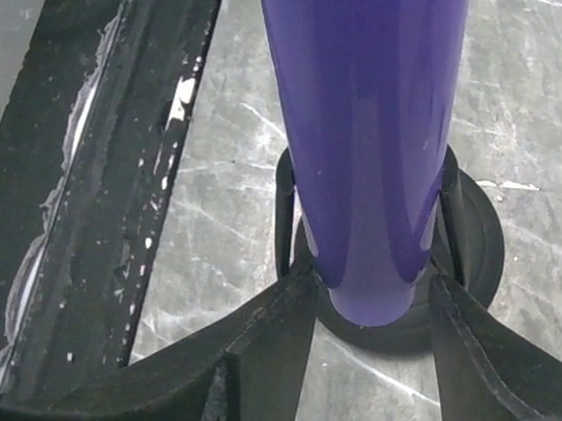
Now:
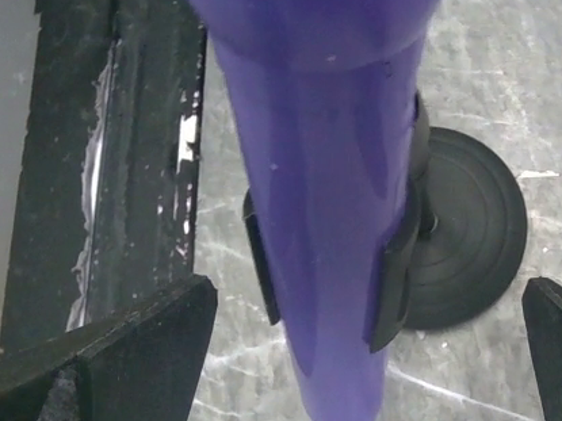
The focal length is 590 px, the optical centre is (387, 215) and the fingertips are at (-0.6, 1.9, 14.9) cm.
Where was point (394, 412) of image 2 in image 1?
[341, 396]
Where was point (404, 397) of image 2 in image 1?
[354, 383]
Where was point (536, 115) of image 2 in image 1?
[526, 131]
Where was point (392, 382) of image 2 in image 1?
[344, 365]
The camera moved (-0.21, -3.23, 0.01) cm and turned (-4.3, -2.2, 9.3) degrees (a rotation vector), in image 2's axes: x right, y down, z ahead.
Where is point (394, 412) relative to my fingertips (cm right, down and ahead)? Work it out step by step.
In image 1: (341, 396)
Lens distortion: small
Without the rotation = (341, 396) rotated by (4.3, 2.2, -9.3) degrees = (390, 352)
Parallax in y = 352 − 412 = -60 px
Pixels from centre = 352 − 215 = 137 px
Depth = (focal length × move down − pixels from centre × move ahead) / parallax = (590 × (-3.23) − 137 × 0.01) / (-60) = (-1905.7 − 1.37) / (-60) = -1907.07 / (-60) = 31.8 cm
Right of the camera = (x − centre x) × depth / focal length = (394 − 387) × 31.8 / 590 = 0.4 cm
Down from the camera = (y − centre y) × depth / focal length = (412 − 215) × 31.8 / 590 = 10.6 cm
From the fingertips = (right, down, depth) − fingertips = (0.4, 10.6, 31.8) − (-0.6, 1.9, 14.9) = (1.0, 8.7, 16.9) cm
Between the fingers? no
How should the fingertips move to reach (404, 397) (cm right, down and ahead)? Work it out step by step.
In image 1: (354, 383)
Lens distortion: small
Without the rotation = (354, 383) rotated by (4.3, 2.2, -9.3) degrees = (401, 337)
Parallax in y = 337 − 397 = -60 px
Pixels from centre = 337 − 215 = 122 px
Depth = (focal length × move down − pixels from centre × move ahead) / parallax = (590 × (-3.23) − 122 × 0.01) / (-60) = (-1905.7 − 1.22) / (-60) = -1906.92 / (-60) = 31.8 cm
Right of the camera = (x − centre x) × depth / focal length = (404 − 387) × 31.8 / 590 = 0.9 cm
Down from the camera = (y − centre y) × depth / focal length = (397 − 215) × 31.8 / 590 = 9.8 cm
From the fingertips = (right, down, depth) − fingertips = (0.9, 9.8, 31.8) − (-0.6, 1.9, 14.9) = (1.5, 7.9, 16.9) cm
Between the fingers? no
